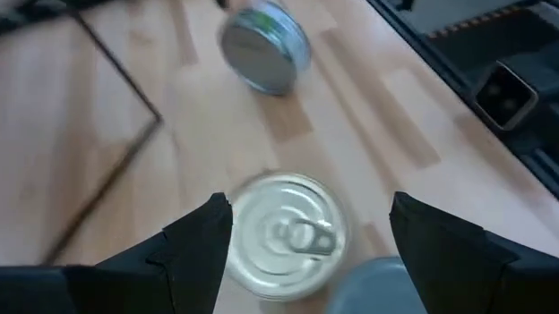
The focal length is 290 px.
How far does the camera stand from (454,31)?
1.50 m

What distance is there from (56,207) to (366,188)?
278mm

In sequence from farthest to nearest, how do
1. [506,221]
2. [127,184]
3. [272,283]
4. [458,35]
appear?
[458,35] > [127,184] > [506,221] > [272,283]

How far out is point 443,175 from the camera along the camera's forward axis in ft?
0.75

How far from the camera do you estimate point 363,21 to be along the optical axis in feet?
1.16

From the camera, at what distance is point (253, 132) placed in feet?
0.93

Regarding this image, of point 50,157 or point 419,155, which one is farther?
point 50,157

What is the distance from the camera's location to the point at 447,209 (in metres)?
0.21

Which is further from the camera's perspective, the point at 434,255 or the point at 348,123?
the point at 348,123

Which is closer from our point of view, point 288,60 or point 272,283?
point 272,283

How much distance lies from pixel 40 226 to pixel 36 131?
131 mm

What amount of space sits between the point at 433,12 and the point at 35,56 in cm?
185.8

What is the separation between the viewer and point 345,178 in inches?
9.49

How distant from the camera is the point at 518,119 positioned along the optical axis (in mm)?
219

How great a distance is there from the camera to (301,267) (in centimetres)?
17.4

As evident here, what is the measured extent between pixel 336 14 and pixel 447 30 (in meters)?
1.50

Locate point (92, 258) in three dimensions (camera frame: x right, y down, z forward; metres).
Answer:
(-0.151, 0.083, 0.234)

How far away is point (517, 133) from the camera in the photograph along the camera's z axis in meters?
0.23

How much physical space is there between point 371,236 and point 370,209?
0.070 ft

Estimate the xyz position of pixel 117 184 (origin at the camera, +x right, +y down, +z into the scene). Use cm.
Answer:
(-15.1, 2.6, 27.1)

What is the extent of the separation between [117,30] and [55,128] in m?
0.18

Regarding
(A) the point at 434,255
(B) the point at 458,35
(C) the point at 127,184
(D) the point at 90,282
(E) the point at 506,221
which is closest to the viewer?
(D) the point at 90,282

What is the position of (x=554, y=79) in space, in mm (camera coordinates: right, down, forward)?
(193, -55, 199)
